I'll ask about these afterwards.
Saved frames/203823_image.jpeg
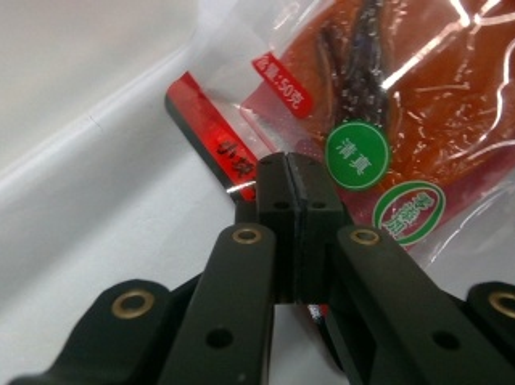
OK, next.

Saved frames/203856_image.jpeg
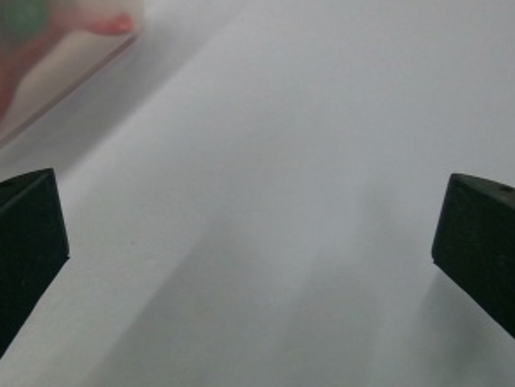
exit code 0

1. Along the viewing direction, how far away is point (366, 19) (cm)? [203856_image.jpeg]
18 centimeters
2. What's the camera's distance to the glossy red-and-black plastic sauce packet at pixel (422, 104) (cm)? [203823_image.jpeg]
9 centimeters
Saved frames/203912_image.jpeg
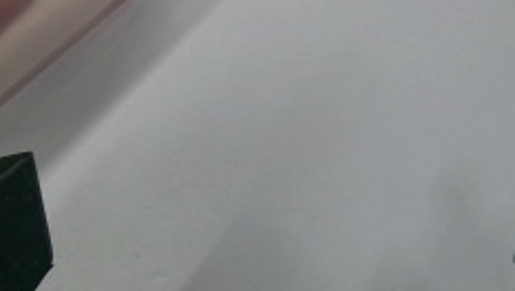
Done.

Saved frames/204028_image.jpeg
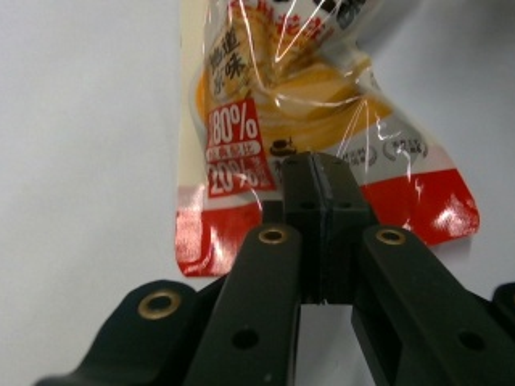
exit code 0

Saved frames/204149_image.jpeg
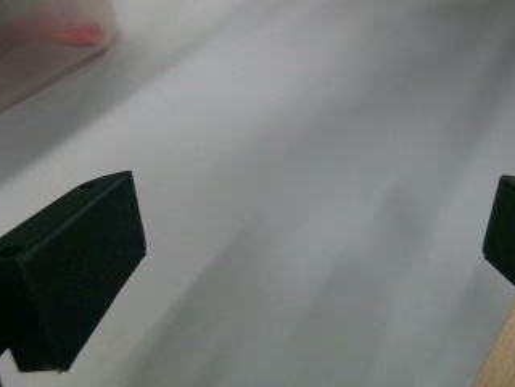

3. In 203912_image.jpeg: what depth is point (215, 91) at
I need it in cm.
16 centimeters
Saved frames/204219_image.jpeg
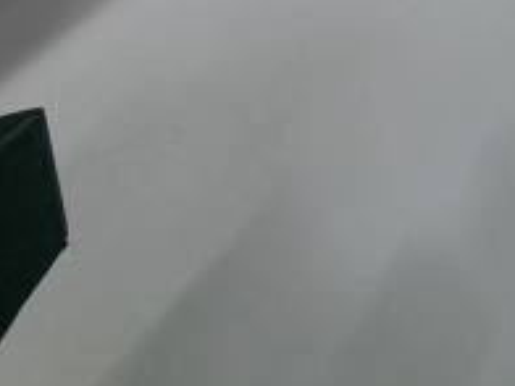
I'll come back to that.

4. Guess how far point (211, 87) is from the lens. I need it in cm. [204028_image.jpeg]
10 centimeters
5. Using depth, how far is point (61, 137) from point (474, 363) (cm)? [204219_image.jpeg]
12 centimeters
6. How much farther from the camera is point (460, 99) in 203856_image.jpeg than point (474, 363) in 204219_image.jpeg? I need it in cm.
4 centimeters
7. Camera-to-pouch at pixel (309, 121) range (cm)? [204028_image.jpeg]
10 centimeters
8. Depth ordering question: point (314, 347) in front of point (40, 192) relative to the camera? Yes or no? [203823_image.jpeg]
yes
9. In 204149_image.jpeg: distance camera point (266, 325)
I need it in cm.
12 centimeters
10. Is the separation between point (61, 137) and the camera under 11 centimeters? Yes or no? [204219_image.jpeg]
no
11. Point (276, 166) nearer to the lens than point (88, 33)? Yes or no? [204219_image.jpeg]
yes
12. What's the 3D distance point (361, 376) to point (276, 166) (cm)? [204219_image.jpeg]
5 centimeters
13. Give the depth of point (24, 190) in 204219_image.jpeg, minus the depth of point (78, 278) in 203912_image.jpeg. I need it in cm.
-5 centimeters
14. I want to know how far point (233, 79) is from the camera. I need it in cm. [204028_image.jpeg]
10 centimeters
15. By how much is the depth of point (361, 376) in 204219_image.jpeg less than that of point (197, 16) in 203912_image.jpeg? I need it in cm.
6 centimeters
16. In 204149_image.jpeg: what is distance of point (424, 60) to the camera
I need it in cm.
18 centimeters
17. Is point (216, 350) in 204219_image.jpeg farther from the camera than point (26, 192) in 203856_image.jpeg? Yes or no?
yes
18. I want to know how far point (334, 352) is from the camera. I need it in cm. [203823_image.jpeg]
10 centimeters
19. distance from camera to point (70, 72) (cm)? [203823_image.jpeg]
14 centimeters
